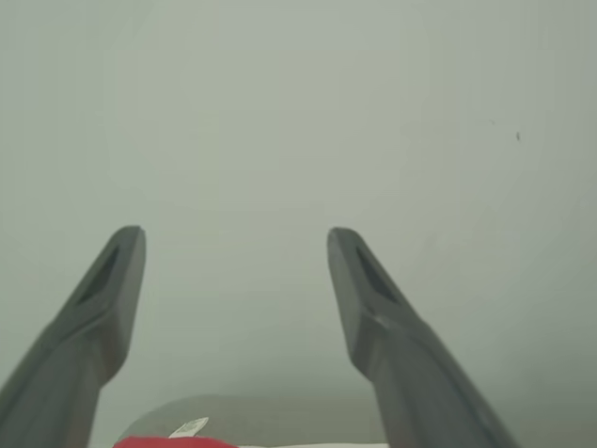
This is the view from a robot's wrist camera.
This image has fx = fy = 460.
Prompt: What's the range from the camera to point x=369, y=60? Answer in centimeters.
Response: That's 52.1 cm.

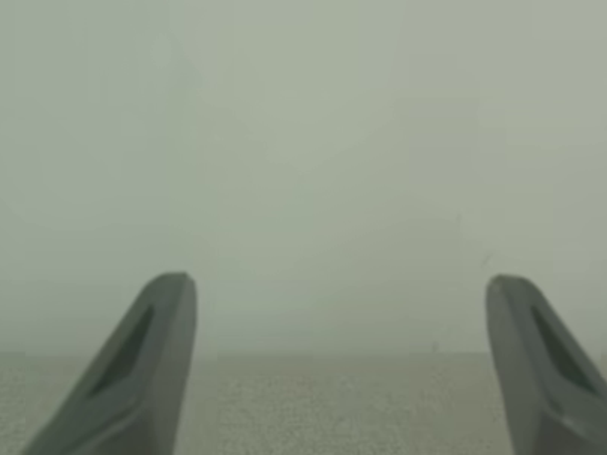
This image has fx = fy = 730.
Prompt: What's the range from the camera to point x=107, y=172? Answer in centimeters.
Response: That's 56.2 cm.

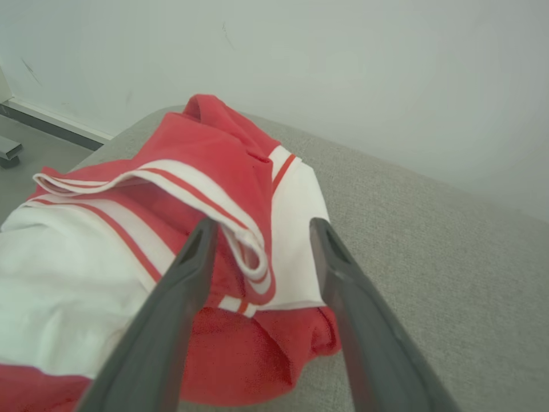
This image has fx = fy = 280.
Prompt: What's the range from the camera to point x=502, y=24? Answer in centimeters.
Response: That's 33.2 cm.

